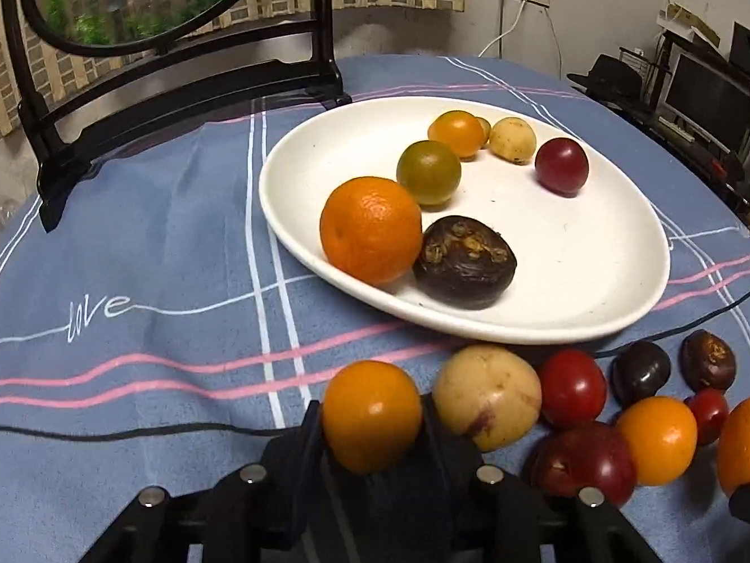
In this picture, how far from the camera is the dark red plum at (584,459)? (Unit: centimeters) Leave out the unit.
8.7
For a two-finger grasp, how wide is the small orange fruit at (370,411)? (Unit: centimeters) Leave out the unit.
3.3
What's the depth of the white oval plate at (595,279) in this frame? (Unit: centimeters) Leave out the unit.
16.4
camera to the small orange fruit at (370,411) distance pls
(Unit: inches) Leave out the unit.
4.0
